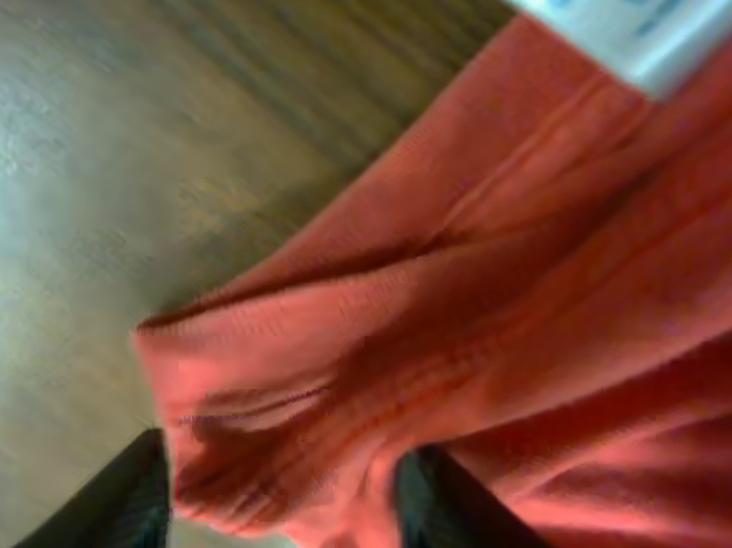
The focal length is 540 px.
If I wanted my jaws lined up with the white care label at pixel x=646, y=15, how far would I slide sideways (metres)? Right by 0.045 metres
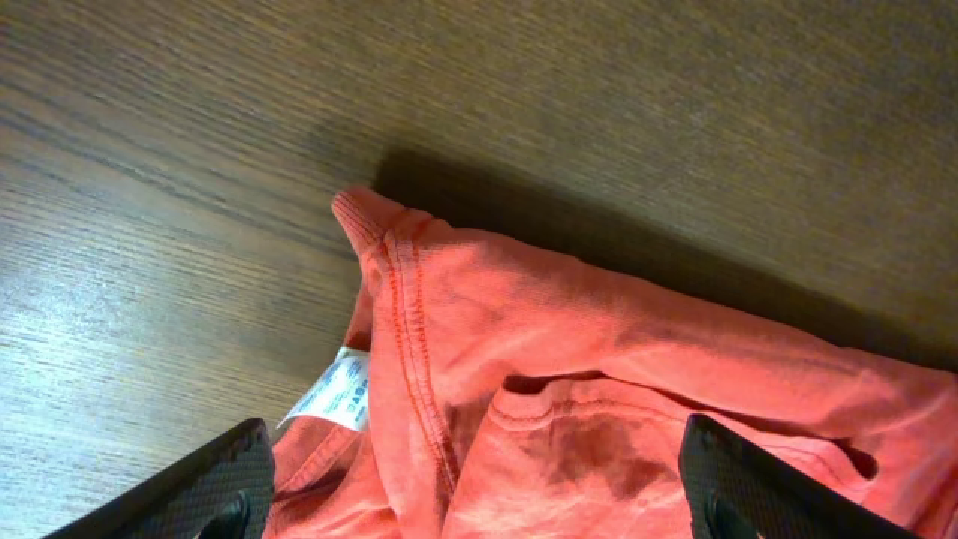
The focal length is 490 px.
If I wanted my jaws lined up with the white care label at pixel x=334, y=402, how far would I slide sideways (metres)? Left by 0.047 metres
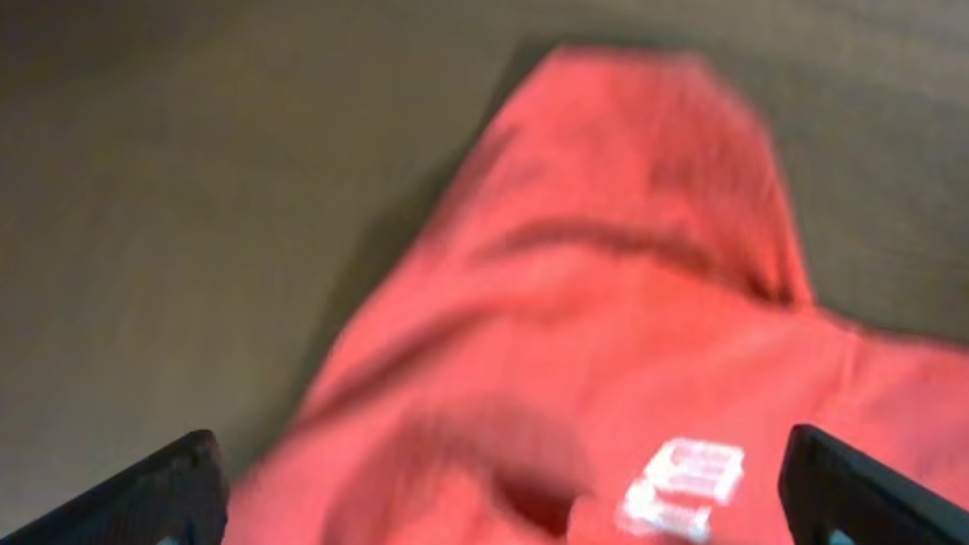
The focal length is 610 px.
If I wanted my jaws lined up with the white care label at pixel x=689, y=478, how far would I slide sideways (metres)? Right by 0.083 metres
